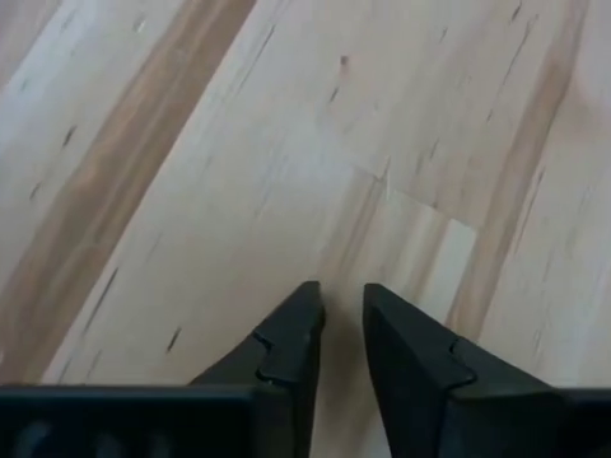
- Point x=339, y=20 and point x=298, y=382: which one is nearer to the camera?
- point x=298, y=382
- Estimate how far from the lens point x=192, y=57 is.
- 10.7 cm
- distance from camera to point x=224, y=135?
- 10.6 cm
- How far does point x=484, y=342 lie from the point of view of this shot?
- 10.8 cm
- How far does the camera sit from point x=231, y=168?
- 10.5 cm
- Estimate how far from the lens point x=488, y=96 is.
- 11.6 cm
